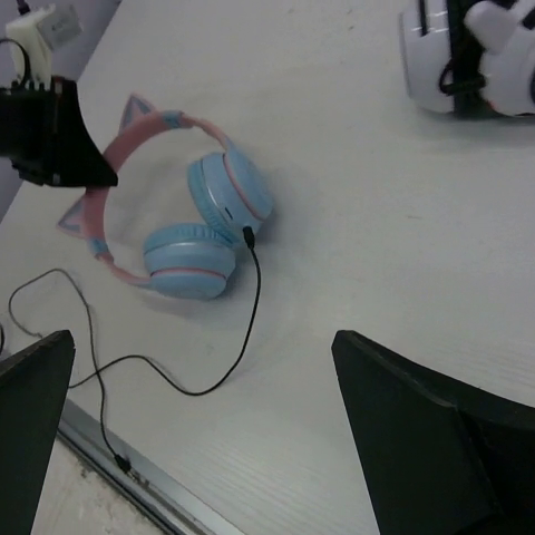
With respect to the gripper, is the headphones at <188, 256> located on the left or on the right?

Hmm, left.

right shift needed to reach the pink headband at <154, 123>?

No

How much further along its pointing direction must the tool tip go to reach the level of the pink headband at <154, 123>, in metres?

Roughly 0.341 metres.

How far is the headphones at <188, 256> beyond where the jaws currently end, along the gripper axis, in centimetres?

16.0 centimetres in the pointing direction.

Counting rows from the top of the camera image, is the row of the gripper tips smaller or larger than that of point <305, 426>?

The row number is smaller for the gripper tips.

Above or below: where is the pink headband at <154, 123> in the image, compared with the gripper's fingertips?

In the image, the pink headband at <154, 123> is above the gripper's fingertips.

